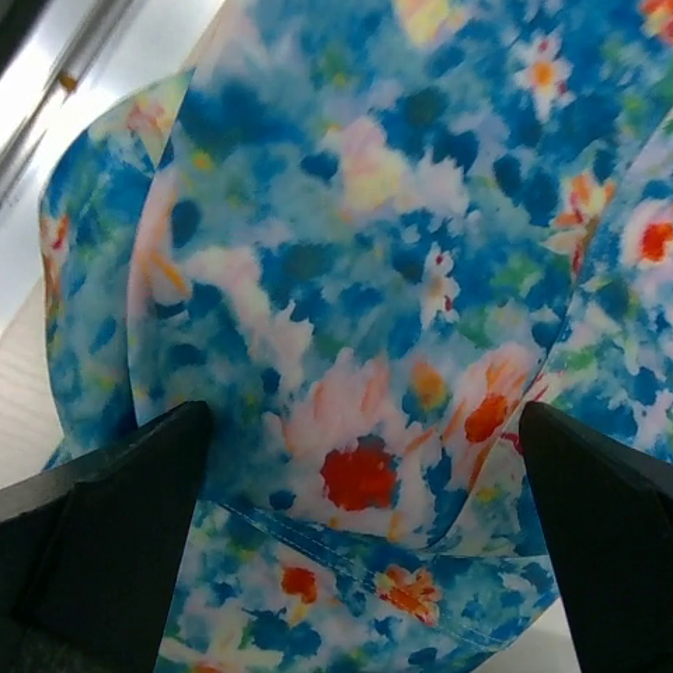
Must the end effector translate rightward to align with the pastel flowered cloth at pixel (401, 220)? Reply YES or NO. YES
Would the hand remain short of the pastel flowered cloth at pixel (401, 220) following a 2 cm forward move along its axis? Reply YES or NO. YES
